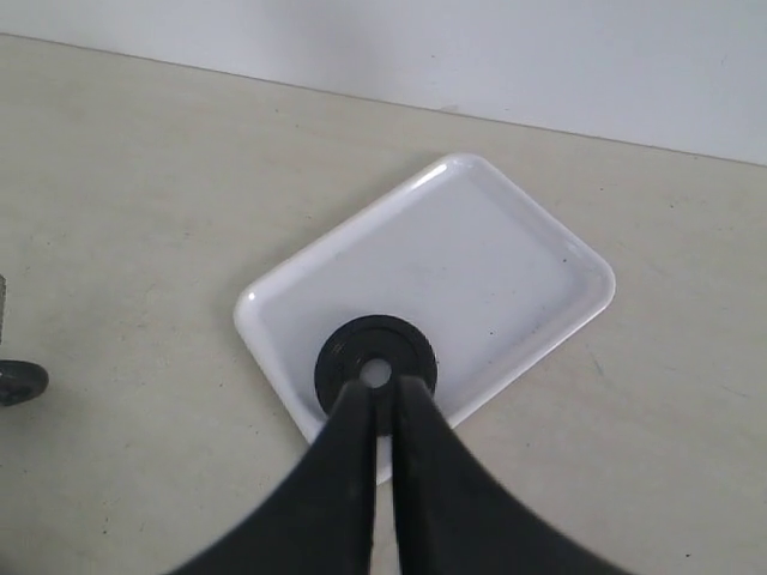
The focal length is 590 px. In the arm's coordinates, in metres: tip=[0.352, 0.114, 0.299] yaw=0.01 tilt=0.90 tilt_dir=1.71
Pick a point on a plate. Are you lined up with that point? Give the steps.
Plate: pixel (361, 342)
Where the gripper would land, going straight down: (446, 555)
Offset right in the image ≈ -0.059 m
Offset up in the image ≈ 0.150 m
Image right, in the arm's axes = (cos(yaw), sin(yaw)) = (cos(0.01), sin(0.01)) = (1.000, 0.010)
Image up, in the arm's axes = (-sin(yaw), cos(yaw)) = (-0.010, 1.000)
Move = offset right · image right + offset up · image up = -0.059 · (1.000, 0.010) + 0.150 · (-0.010, 1.000) = (-0.060, 0.149) m
New position = tip + move = (0.352, 0.114) + (-0.060, 0.149) = (0.292, 0.263) m
Distance to move = √((-0.060)² + 0.149²) = 0.161 m
Lined up (within 0.02 m)? 0.161 ≥ 0.02, so no
